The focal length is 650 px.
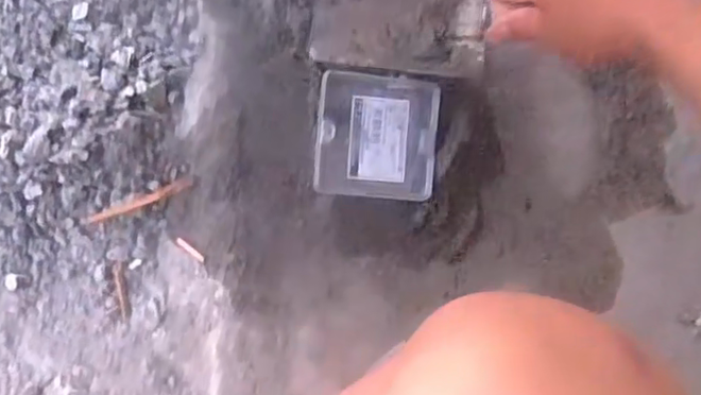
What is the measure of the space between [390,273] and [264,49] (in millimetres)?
223

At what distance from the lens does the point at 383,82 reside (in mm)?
553

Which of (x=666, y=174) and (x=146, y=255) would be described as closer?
(x=146, y=255)

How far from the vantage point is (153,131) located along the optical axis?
1.817 ft

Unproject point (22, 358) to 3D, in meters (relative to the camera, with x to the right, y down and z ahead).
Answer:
(-0.279, 0.137, 0.556)

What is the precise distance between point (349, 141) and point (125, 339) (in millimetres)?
259

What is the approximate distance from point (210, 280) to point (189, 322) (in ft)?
0.137

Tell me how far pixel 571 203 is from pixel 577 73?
12.1 centimetres

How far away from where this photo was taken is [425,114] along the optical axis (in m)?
0.559

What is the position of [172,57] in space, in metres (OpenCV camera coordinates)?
(-0.151, -0.119, 0.554)

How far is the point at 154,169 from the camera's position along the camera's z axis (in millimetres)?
554

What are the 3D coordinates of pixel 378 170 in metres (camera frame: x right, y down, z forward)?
(0.024, -0.023, 0.554)

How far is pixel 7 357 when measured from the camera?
55.4cm

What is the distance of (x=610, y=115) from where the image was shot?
2.037 feet

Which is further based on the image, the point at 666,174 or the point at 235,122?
the point at 666,174

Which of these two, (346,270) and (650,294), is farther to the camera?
(650,294)

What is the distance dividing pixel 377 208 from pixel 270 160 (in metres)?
0.102

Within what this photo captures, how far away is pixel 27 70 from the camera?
1.759ft

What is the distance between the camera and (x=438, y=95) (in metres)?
0.559

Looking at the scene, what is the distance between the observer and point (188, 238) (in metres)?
0.563

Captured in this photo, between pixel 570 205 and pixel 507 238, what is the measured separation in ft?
0.233
